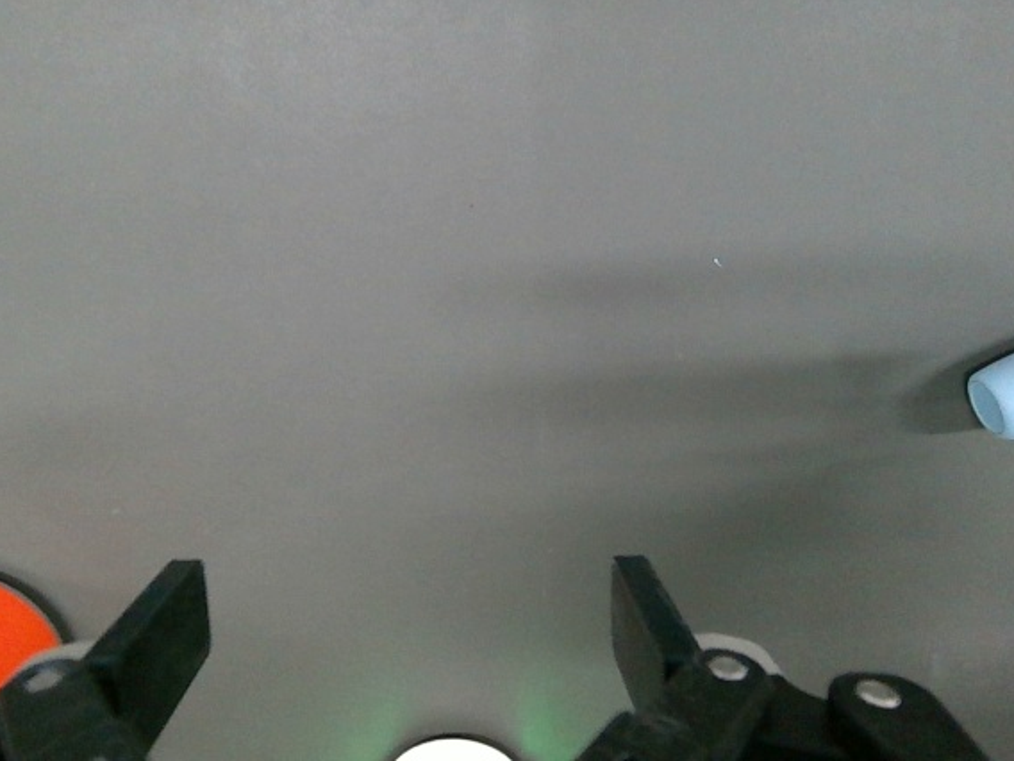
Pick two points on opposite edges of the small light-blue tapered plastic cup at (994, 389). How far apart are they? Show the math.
Real span ≈ 5.4 cm
Opposite edges: (994, 363), (994, 433)
Apparent span = 433 - 363 = 70 px
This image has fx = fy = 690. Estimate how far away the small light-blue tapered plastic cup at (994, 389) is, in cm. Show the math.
Depth = focal length · real span / apparent span = 690 · 5.4 / 70 = 53.2 cm
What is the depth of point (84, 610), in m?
0.646
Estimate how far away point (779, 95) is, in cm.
48.7
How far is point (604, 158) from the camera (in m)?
0.504
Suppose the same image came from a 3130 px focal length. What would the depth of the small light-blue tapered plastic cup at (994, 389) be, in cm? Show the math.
Depth = focal length · real span / apparent span = 3130 · 5.4 / 70 = 241.5 cm
